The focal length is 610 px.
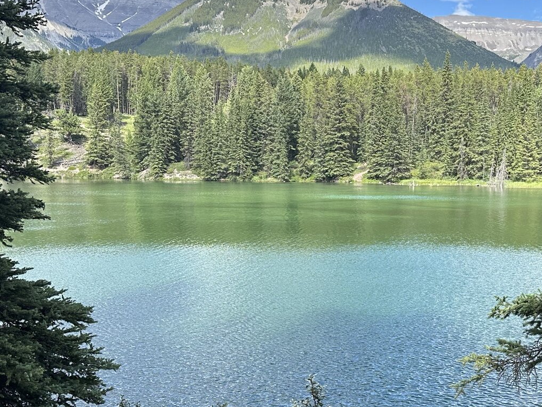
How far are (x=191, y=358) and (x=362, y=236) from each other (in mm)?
29053

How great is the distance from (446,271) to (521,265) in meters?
5.04

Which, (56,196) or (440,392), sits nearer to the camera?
(440,392)

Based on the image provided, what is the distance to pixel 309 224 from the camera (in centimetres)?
5609

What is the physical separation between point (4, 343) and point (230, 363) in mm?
11409

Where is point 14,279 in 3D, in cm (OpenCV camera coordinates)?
(-473, 146, 1204)

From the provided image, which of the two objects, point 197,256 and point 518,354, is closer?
point 518,354

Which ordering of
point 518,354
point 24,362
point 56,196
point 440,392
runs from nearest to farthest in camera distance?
1. point 518,354
2. point 24,362
3. point 440,392
4. point 56,196

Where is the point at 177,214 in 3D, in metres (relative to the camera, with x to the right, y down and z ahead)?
(-9.35, 1.26, 64.00)

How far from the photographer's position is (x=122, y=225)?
55047 mm

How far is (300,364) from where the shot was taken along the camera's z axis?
20.5 metres

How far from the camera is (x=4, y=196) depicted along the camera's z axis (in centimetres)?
1177

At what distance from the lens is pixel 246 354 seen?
21.7m

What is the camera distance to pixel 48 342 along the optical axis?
11589mm

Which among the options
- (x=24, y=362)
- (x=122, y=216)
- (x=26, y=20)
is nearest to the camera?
(x=24, y=362)

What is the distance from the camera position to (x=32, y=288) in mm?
11822

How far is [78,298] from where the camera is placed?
30.1 meters

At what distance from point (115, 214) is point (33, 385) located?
54896mm

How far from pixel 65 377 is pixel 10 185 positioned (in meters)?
78.3

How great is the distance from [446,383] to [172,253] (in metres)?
26.7

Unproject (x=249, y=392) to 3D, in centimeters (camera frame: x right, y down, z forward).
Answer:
(-63, 567, 1809)

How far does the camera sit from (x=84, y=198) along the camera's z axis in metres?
82.0

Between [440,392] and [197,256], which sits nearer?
[440,392]
